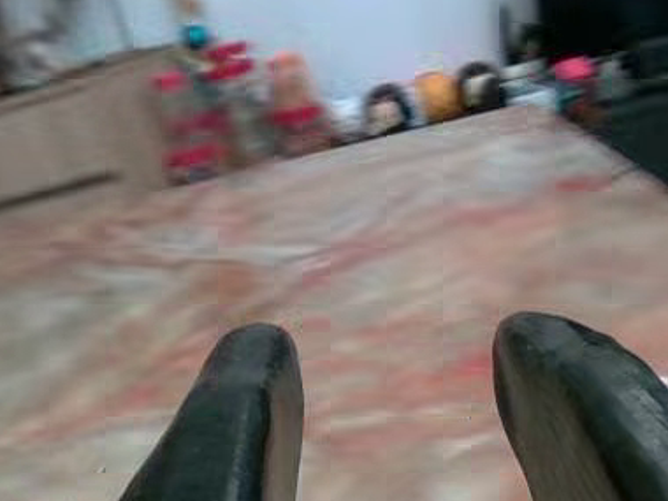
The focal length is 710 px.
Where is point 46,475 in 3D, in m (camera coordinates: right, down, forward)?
(-0.152, 0.119, 0.375)

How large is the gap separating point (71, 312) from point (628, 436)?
1.957 ft

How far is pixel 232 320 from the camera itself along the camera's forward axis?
1.642ft

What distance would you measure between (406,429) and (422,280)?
16.7cm

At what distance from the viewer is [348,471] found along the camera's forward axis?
0.314 m

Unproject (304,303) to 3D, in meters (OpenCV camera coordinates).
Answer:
(-0.020, 0.037, 0.500)

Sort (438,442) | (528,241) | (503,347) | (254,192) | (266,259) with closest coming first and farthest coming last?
1. (503,347)
2. (438,442)
3. (528,241)
4. (266,259)
5. (254,192)

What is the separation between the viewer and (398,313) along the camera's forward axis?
44.6 cm

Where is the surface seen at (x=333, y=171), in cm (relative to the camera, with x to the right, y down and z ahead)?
(-0.1, -9.3, 84.5)

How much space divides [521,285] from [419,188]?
10.25 inches

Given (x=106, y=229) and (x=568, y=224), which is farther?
(x=106, y=229)

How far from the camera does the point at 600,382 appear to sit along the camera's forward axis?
0.074 m

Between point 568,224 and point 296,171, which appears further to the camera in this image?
point 296,171

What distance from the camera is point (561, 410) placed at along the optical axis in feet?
0.253

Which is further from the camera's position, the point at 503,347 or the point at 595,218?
the point at 595,218

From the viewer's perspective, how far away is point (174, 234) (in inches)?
29.81

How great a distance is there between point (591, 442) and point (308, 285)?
1.505 ft

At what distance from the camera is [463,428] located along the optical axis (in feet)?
1.063

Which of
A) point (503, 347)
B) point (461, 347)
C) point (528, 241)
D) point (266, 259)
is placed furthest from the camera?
point (266, 259)

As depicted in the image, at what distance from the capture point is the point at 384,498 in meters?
0.293

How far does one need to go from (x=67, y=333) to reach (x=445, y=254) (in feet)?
0.986

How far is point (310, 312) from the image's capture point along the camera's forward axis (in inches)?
18.96
